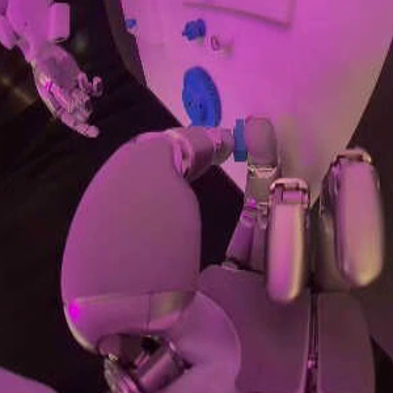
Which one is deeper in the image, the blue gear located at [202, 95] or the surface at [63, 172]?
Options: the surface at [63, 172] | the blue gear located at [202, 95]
the surface at [63, 172]
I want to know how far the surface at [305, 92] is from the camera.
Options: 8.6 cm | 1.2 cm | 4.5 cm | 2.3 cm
8.6 cm
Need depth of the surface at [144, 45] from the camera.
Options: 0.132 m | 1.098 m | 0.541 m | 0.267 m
0.267 m
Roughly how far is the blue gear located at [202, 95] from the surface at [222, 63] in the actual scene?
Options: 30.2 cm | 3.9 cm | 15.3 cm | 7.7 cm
3.9 cm
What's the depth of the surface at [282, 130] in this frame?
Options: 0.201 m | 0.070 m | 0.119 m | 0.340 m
0.119 m
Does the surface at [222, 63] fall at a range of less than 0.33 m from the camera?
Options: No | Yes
Yes
